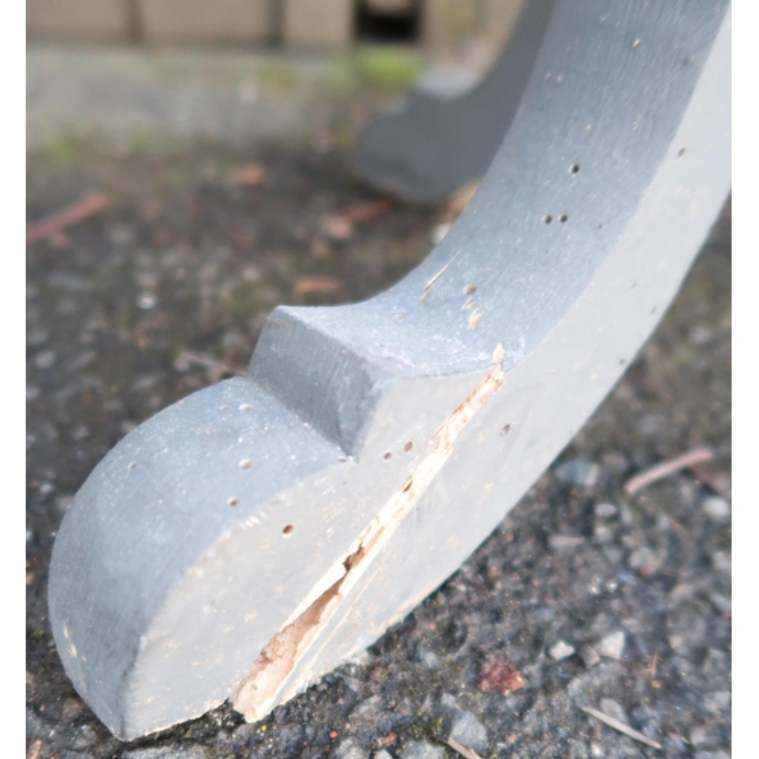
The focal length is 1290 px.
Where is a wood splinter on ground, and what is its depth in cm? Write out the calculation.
Position in the image: (668, 468)
Endpoints: (624, 488), (711, 450)
Size in the image = sqrt((711 - 624)^2 + (488 - 450)^2) = 95 px
Actual size: about 2.4 cm
Distance = focal length * actual size / size in the image = 1290 * 2.4 / 95 = 32.6 cm
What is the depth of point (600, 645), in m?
0.28
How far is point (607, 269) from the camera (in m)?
0.25
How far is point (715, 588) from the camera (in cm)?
29.8
